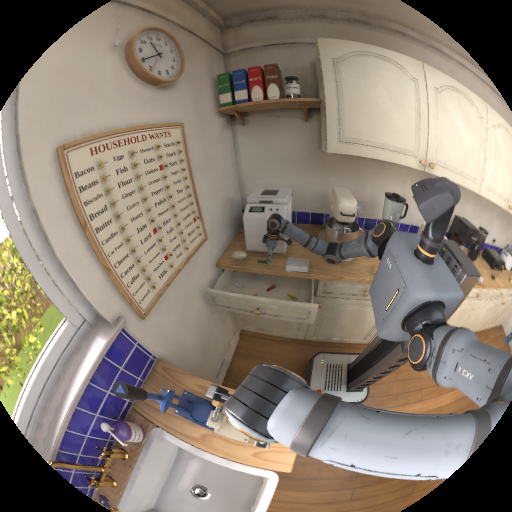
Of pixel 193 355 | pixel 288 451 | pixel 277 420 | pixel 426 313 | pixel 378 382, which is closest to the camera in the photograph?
pixel 277 420

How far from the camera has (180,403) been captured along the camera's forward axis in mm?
413

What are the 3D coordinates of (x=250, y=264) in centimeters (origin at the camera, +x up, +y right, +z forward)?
(-4.8, -3.1, 99.6)

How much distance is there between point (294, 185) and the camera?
1.166 metres

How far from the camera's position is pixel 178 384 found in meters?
0.479

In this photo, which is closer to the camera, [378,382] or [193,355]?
[193,355]

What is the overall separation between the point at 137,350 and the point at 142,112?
82.7cm

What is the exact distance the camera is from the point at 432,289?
23.6 cm

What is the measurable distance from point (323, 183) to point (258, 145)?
1.703 feet

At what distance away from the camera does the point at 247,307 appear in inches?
35.70

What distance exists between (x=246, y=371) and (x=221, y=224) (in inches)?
47.03

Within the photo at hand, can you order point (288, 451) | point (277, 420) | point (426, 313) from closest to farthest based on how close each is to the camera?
point (277, 420)
point (426, 313)
point (288, 451)

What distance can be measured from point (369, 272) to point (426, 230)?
24.45 inches

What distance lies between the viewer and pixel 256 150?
3.530ft

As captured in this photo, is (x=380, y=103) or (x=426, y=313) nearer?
(x=426, y=313)

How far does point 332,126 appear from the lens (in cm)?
63.7

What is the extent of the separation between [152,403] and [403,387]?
5.966 ft

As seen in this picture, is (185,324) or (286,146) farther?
(286,146)

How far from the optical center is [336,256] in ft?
2.447

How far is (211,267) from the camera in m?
1.004

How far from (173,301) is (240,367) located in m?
1.004

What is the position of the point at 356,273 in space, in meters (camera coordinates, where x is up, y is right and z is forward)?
(-0.094, 0.541, 0.846)

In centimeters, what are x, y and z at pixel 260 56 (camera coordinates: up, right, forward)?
(129.9, 2.9, 61.8)
